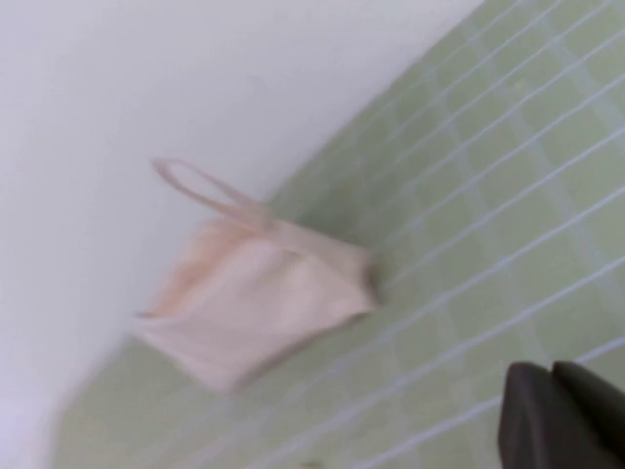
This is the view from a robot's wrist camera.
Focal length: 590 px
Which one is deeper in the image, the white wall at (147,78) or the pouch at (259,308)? The white wall
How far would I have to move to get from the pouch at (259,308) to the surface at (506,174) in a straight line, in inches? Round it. 7 in
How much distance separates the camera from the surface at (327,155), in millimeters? 562 mm
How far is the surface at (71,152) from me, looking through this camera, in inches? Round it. 22 in
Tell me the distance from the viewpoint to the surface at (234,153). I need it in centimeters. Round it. 57 cm
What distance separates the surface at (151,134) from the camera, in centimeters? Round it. 55 cm
